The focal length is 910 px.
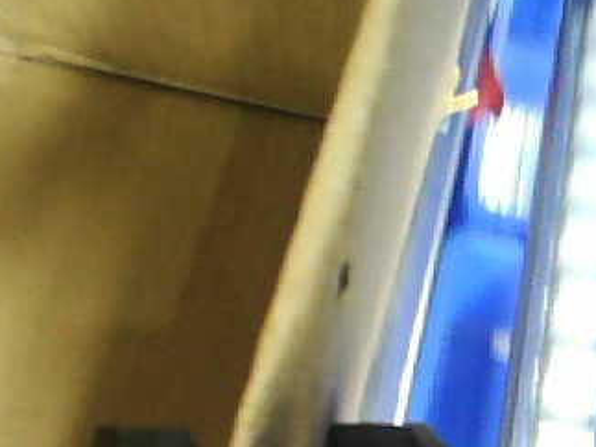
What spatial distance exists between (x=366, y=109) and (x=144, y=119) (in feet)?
0.771

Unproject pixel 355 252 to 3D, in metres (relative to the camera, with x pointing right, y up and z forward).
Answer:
(0.007, -0.003, 0.109)

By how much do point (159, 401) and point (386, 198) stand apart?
18.0cm

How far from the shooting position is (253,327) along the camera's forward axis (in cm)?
30.2

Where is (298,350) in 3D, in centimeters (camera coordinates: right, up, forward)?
(0.0, -1.3, 9.2)

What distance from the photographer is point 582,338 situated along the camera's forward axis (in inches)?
16.37

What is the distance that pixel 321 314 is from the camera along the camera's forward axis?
0.316 ft

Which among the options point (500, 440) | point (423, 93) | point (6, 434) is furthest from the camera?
point (500, 440)

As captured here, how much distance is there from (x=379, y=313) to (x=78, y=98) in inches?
7.64

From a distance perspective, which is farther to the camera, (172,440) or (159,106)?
(159,106)

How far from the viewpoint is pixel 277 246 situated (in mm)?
311

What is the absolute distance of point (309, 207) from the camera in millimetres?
96

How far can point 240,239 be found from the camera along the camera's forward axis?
0.310 meters

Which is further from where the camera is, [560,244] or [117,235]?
[560,244]

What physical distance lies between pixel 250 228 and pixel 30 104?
92mm

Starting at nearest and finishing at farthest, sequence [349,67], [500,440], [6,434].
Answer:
[349,67], [6,434], [500,440]

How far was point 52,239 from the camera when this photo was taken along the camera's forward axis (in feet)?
1.017

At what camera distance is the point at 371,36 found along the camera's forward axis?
10.3 centimetres

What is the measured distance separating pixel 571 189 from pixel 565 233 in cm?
3.0

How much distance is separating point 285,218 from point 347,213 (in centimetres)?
21.6

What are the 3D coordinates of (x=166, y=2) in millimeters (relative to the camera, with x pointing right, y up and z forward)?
(-41, 69, 283)

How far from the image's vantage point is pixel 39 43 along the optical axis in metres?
0.322

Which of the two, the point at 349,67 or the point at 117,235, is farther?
the point at 117,235
